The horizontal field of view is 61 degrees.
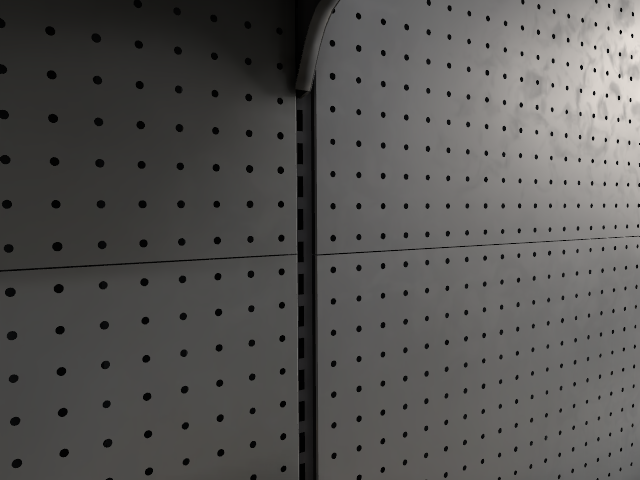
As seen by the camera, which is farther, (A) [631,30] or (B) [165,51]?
(A) [631,30]

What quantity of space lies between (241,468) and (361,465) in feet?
0.364

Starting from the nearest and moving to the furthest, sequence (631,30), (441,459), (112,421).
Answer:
(112,421) < (441,459) < (631,30)

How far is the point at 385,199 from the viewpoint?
1.480 feet

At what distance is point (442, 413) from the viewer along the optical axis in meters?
0.498

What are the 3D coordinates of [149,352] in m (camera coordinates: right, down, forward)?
(-0.111, 0.073, 0.352)

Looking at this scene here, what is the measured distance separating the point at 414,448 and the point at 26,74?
16.29 inches

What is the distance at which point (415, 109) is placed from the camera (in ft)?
1.523

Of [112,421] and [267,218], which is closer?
[112,421]

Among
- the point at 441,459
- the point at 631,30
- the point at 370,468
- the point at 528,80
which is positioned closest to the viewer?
the point at 370,468

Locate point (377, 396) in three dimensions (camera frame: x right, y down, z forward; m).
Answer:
(0.048, 0.132, 0.456)

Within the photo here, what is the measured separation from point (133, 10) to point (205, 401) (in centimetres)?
26.0

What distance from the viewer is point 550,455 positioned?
0.590m

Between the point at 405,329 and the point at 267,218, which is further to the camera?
the point at 405,329

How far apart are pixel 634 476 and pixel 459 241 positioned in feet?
1.458

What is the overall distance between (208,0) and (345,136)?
13.9cm

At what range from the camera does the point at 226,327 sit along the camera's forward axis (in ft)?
1.247

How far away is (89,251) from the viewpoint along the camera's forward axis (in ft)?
1.082

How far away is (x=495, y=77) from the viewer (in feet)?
1.693

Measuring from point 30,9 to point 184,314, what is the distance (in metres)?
0.228

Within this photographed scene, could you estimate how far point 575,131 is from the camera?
588 mm

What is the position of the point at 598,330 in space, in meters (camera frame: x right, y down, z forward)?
(0.323, 0.105, 0.629)

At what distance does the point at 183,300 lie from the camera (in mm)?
363
